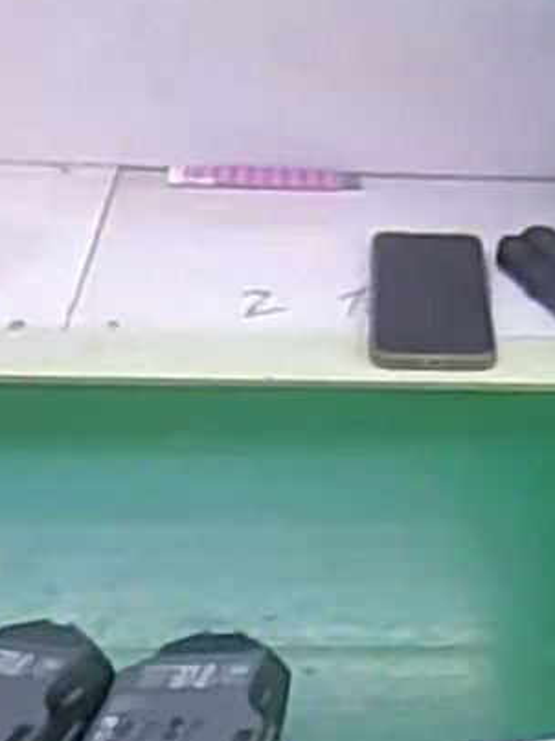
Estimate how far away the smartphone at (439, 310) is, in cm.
86.2
